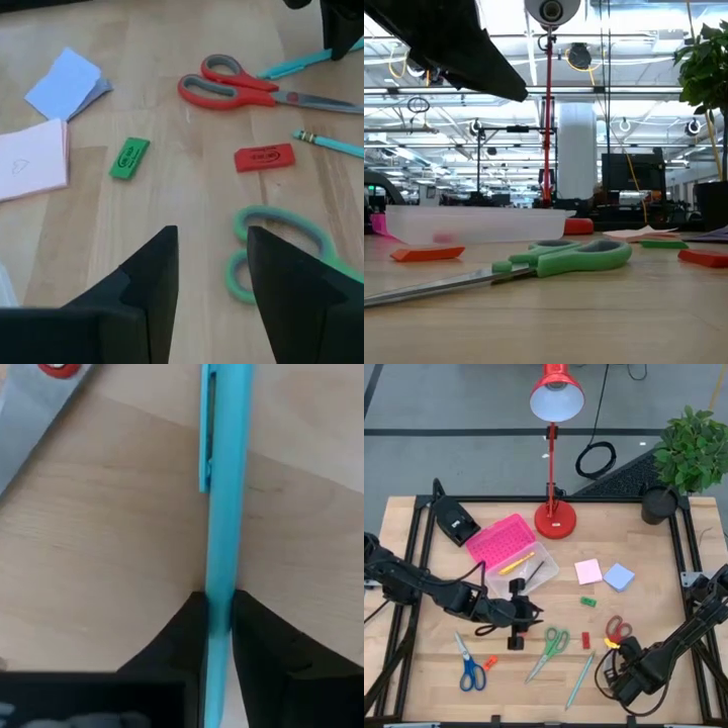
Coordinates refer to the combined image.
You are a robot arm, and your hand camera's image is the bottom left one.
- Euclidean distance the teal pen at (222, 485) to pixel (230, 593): 1.2 in.
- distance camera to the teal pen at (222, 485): 3.4 in.
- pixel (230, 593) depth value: 3.8 in.
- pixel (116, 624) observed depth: 3.8 in.
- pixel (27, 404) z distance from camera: 3.0 in.
